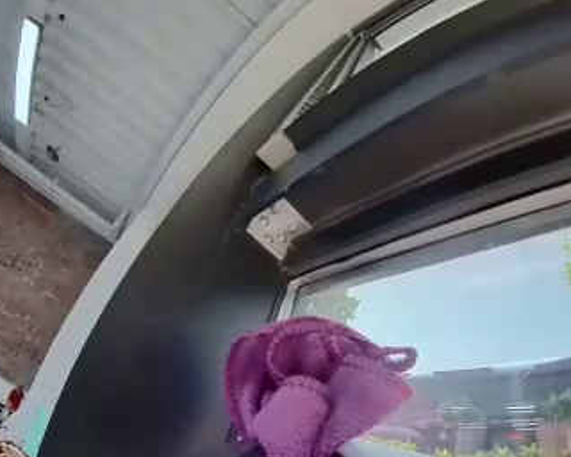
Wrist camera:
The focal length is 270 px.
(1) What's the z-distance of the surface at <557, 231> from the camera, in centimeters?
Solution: Maybe 12.3 cm.
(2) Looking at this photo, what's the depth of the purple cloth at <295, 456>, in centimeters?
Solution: Close to 6.9 cm.
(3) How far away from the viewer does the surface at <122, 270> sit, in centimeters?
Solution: About 15.3 cm from the camera.
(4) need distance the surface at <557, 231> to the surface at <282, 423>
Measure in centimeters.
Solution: Estimated: 18.8 cm.
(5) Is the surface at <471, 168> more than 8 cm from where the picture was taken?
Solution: Yes
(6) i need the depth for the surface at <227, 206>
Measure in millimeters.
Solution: It's 225 mm away.
